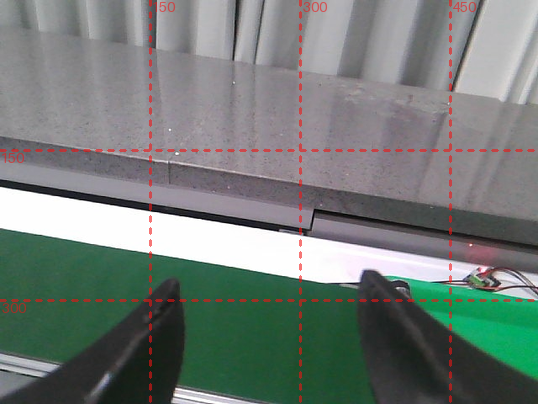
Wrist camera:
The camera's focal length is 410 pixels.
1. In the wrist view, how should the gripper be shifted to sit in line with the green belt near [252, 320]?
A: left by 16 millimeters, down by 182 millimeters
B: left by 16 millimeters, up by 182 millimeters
A: left by 16 millimeters, down by 182 millimeters
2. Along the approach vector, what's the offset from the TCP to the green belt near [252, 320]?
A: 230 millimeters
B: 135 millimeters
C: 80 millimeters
A: 230 millimeters
